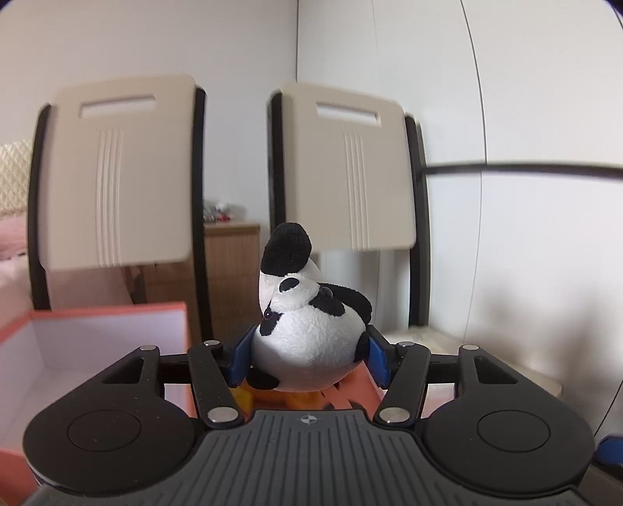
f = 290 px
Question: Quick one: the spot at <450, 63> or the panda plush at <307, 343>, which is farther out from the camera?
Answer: That would be the spot at <450, 63>.

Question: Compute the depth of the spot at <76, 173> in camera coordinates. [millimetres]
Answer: Around 356 mm.

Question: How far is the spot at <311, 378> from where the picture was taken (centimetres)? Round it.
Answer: It's roughly 12 cm from the lens.

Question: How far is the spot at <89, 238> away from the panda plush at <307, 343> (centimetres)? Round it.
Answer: Roughly 45 cm.

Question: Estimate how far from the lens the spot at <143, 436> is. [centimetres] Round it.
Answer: 5 cm, roughly.

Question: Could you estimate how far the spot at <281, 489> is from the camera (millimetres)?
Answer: I'd estimate 40 mm.

